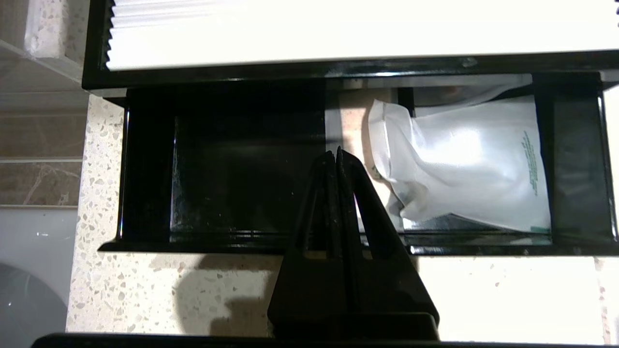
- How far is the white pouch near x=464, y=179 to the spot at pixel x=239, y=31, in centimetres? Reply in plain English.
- In the real scene, the white pouch near x=464, y=179 and the spot at pixel x=239, y=31 are separated by 12.2 centimetres, point to point.
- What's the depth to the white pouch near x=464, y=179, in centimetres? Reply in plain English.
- From where the picture was taken, the white pouch near x=464, y=179 is about 14.9 centimetres away.
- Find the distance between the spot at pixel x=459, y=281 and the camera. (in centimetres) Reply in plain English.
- From the viewpoint of this photo, the spot at pixel x=459, y=281 is 17.5 centimetres away.
